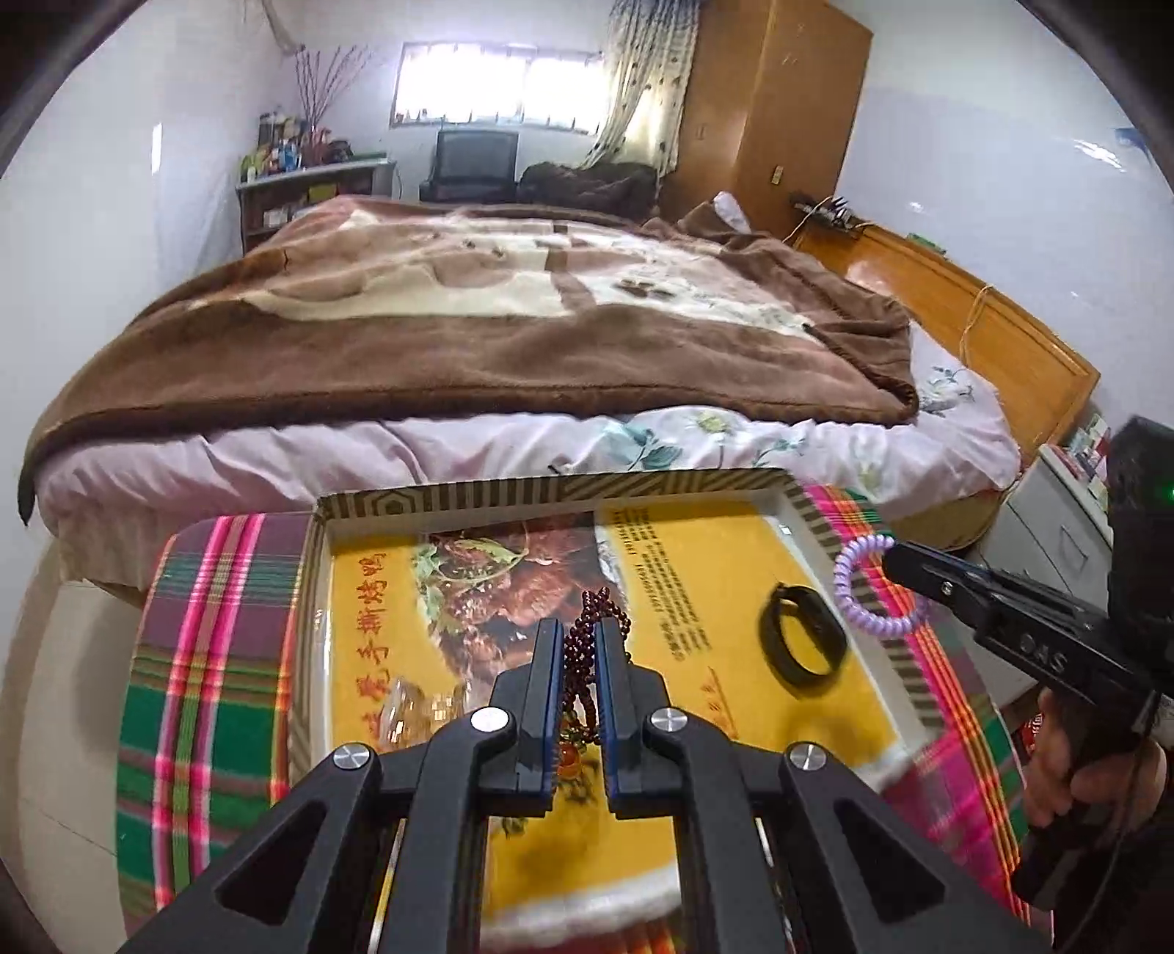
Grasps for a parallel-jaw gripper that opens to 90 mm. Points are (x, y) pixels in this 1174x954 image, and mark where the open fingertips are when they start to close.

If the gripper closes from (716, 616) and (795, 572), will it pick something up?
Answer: No

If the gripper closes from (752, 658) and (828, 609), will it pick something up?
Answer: Yes

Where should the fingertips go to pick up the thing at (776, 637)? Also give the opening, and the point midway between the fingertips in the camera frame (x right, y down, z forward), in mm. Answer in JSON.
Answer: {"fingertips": [[766, 584], [834, 686]], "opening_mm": 80, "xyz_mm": [133, 73, 246]}

